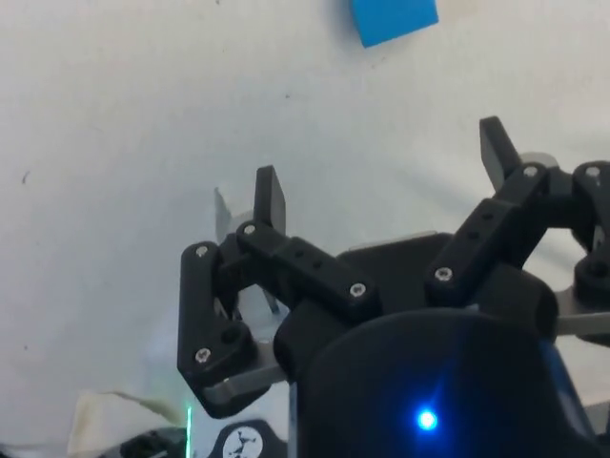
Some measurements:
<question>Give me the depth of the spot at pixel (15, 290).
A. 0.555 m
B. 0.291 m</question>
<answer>A</answer>
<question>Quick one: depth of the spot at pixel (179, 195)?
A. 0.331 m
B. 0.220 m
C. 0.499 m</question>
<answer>C</answer>
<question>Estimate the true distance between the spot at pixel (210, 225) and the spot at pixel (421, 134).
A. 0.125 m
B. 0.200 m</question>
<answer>B</answer>
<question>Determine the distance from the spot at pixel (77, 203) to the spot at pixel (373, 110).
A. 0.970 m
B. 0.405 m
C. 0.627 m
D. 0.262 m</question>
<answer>D</answer>
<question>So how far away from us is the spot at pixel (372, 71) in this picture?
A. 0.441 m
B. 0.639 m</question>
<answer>A</answer>
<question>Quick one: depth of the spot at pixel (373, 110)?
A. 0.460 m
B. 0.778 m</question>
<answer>A</answer>
